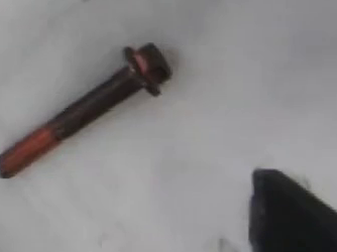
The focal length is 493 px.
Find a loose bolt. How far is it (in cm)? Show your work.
Position in the image: (83, 109)
Edges: (15, 142), (165, 58)
Size in pixels = √((165 − 15)² + (142 − 58)²) = 172 px
Actual size ≈ 7.0 cm
Distance = focal length × actual size ÷ size in pixels = 493 × 7.0 ÷ 172 = 20.1 cm
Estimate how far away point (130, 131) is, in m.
0.195
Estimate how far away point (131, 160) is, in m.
0.197
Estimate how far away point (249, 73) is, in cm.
18.8
